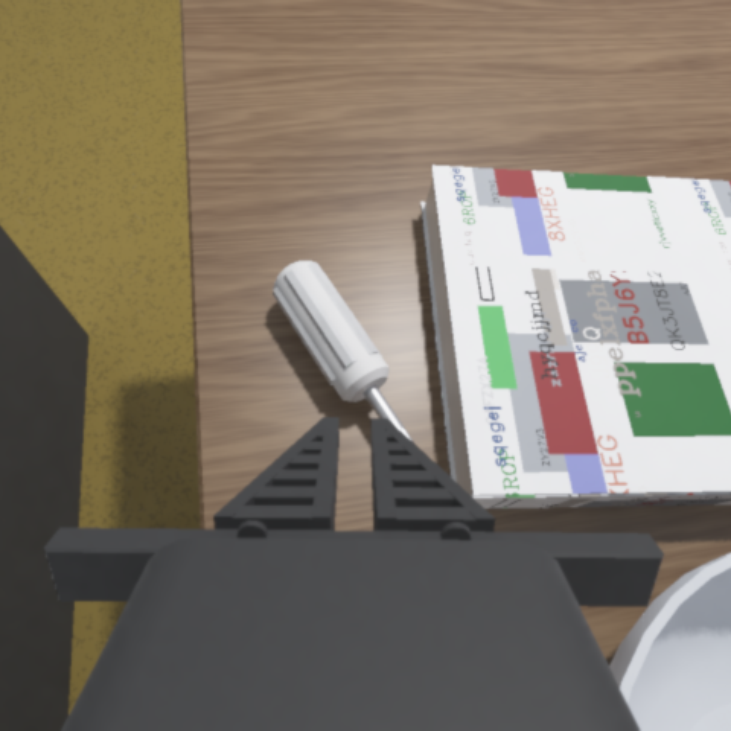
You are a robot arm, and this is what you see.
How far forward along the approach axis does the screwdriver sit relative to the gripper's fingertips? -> 8.0 centimeters.
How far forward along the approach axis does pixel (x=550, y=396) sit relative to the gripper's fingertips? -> 6.8 centimeters.
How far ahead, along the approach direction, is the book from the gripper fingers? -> 9.2 centimeters.
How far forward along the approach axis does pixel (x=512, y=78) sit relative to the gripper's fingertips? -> 25.9 centimeters.
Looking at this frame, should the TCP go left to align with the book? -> No.
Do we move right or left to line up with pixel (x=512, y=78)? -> Right.
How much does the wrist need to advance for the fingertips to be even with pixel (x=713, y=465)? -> 5.3 centimeters.
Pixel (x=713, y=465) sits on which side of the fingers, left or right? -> Right.
